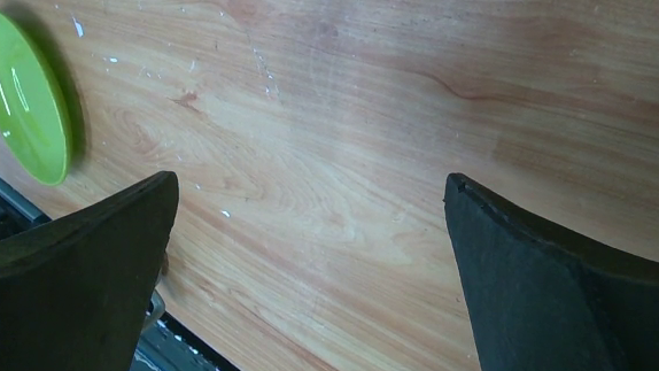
the lime-green plate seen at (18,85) lateral side vs the fingertips: Left
the lime-green plate depth: 38.5 cm
